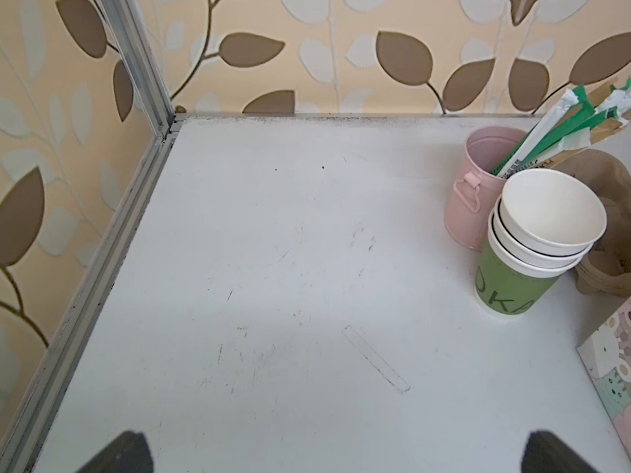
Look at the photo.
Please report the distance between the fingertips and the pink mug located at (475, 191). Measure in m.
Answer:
0.377
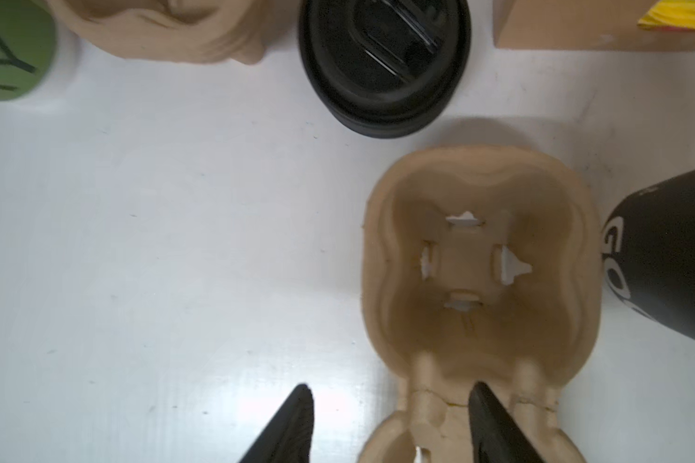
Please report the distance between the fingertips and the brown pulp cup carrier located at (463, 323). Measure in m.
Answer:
0.081
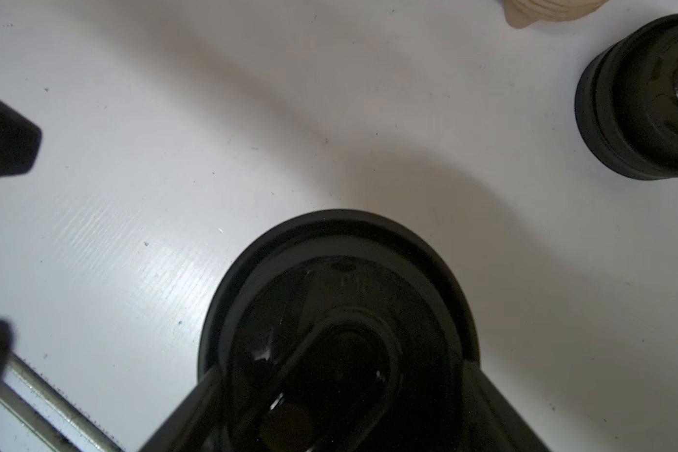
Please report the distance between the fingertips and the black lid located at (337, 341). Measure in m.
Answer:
0.013
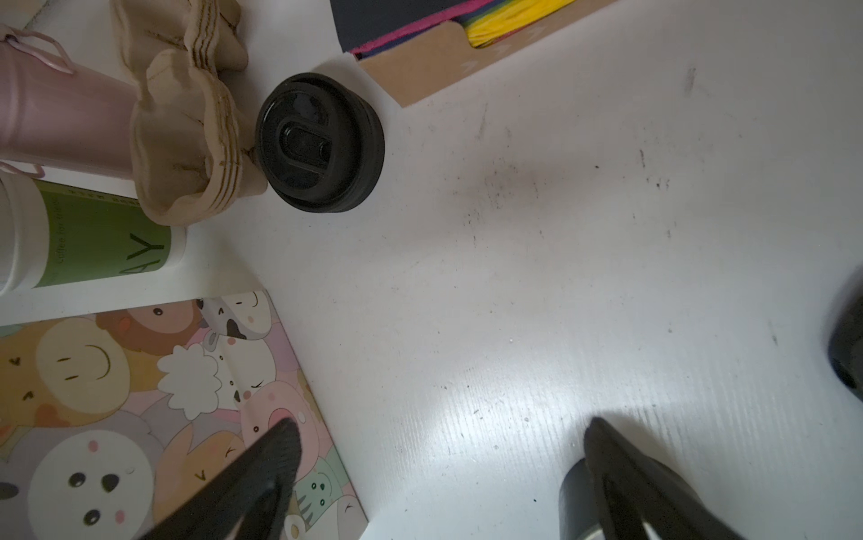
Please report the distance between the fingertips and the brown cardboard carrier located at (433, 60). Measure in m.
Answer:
0.186
